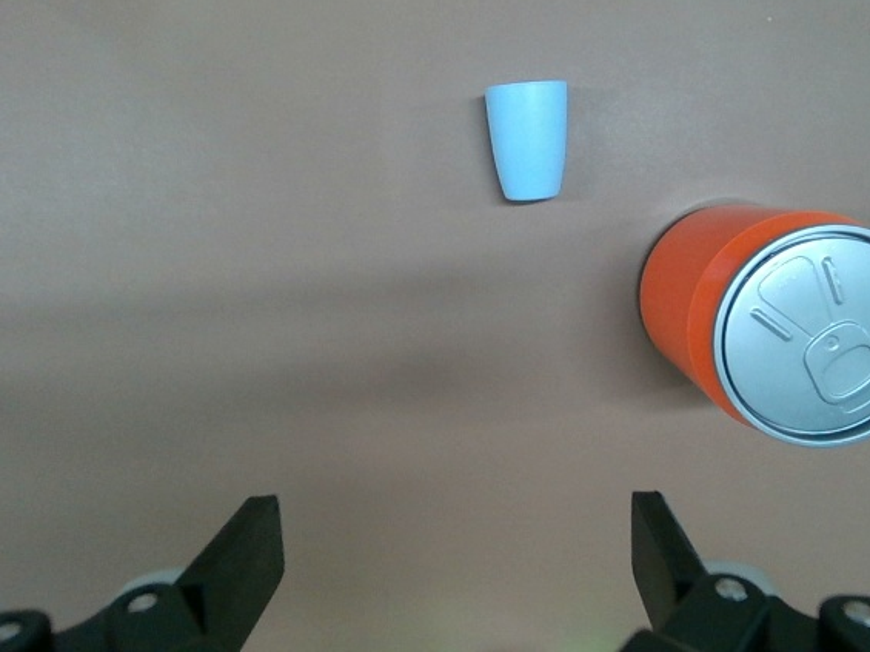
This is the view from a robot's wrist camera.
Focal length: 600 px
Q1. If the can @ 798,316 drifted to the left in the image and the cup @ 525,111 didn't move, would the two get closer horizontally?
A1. Yes

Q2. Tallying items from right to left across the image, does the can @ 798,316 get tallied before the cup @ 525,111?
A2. Yes

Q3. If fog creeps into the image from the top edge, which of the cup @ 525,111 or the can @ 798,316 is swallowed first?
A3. The cup

